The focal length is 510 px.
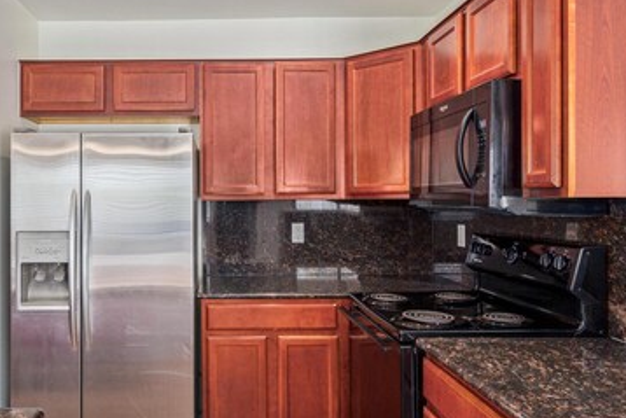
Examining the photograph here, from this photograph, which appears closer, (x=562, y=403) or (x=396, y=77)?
(x=562, y=403)

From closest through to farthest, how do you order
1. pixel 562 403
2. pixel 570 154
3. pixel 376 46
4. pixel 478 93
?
pixel 562 403
pixel 570 154
pixel 478 93
pixel 376 46

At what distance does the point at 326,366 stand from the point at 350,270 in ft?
2.45

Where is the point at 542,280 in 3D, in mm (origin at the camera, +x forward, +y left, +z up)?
(2024, -808, -261)

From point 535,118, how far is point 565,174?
20cm

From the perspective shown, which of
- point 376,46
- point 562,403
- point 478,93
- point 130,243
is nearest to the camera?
point 562,403

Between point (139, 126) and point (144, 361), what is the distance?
4.65 ft

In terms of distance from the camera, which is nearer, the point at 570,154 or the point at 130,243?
the point at 570,154

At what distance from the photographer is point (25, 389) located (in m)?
2.19

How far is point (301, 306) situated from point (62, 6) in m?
2.10

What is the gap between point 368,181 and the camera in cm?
280

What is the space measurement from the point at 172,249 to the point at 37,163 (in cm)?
76

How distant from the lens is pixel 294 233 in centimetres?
312

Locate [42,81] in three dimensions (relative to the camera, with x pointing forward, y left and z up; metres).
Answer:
(2.55, 1.48, 0.70)

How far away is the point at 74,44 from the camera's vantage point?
2.86 metres

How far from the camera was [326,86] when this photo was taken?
9.33 feet

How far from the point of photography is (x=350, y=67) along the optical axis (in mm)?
2847

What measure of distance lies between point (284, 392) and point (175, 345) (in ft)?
1.96

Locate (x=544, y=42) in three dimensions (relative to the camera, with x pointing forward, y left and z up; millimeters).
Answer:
(1650, -662, 490)

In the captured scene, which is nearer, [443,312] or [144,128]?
[443,312]

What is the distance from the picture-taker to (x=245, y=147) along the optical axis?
276cm

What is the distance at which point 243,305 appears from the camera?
2.50 meters

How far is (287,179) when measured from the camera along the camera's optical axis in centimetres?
281
